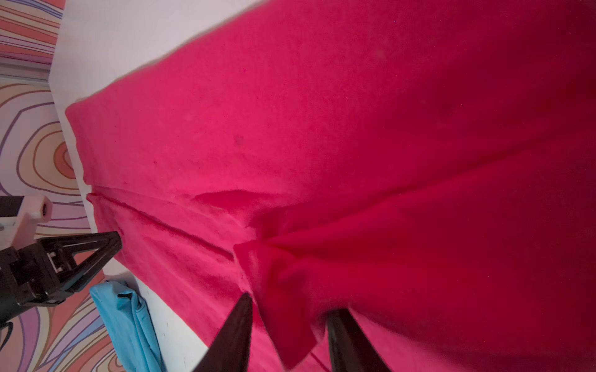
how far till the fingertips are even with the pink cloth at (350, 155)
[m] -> 0.020 m
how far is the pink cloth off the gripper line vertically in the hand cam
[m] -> 0.058 m up
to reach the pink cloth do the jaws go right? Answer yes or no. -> yes
